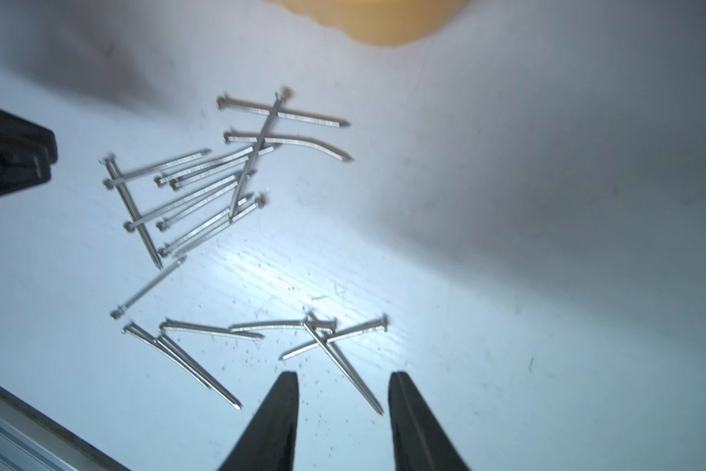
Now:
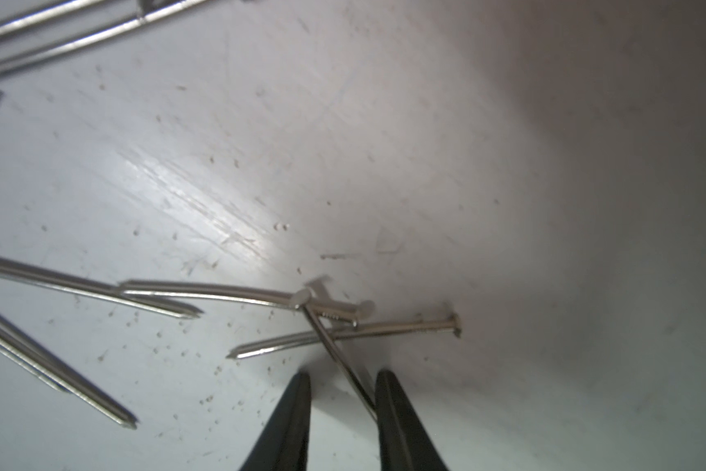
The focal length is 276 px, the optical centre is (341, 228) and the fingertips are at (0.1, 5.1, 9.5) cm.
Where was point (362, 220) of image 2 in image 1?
[325, 278]
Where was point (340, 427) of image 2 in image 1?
[344, 401]
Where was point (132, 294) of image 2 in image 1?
[234, 331]
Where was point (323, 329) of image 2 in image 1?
[318, 337]
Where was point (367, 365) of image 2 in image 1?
[346, 356]
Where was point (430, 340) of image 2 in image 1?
[376, 336]
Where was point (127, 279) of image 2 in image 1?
[231, 324]
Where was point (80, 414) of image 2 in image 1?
[216, 402]
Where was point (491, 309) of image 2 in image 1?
[401, 312]
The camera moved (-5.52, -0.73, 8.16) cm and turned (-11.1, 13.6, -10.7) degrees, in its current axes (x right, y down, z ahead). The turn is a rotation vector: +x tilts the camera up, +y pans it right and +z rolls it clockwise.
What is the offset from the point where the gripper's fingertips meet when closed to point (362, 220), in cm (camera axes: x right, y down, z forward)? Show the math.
In image 1: (325, 278)
Lens distortion: small
Corrected for the turn = (325, 278) rotated by (11.1, -13.6, 10.7) degrees = (254, 215)
Shift in x = 254 - 362 = -108 px
Pixels from centre = 254 - 341 = -87 px
Depth = (focal length * move right - pixels from centre * move ahead) / shift = (276 * (-5.52) - (-87) * 8.16) / (-108) = (-1523.52 - (-709.92)) / (-108) = -813.6 / (-108) = 7.5 cm
Right of the camera = (x - centre x) * depth / focal length = (362 - 341) * 7.5 / 276 = 0.6 cm
Down from the camera = (y - centre y) * depth / focal length = (220 - 228) * 7.5 / 276 = -0.2 cm
From the fingertips = (right, down, depth) - fingertips = (0.6, -0.2, 7.5) - (0.1, 5.1, 9.5) = (0.5, -5.3, -2.0) cm
Between the fingers? no
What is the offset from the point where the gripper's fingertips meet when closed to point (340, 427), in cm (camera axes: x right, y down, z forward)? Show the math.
In image 1: (344, 401)
Lens distortion: small
Corrected for the turn = (344, 401) rotated by (11.1, -13.6, 10.7) degrees = (254, 331)
Shift in y = 331 - 427 = -96 px
Pixels from centre = 331 - 228 = 103 px
Depth = (focal length * move down - pixels from centre * move ahead) / shift = (276 * (-0.73) - 103 * 8.16) / (-96) = (-201.48 - 840.48) / (-96) = -1041.96 / (-96) = 10.9 cm
Right of the camera: about 0.0 cm
Down from the camera: about 7.4 cm
From the fingertips = (right, down, depth) - fingertips = (0.0, 7.4, 10.9) - (0.1, 5.1, 9.5) = (-0.1, 2.3, 1.4) cm
Between the fingers? no
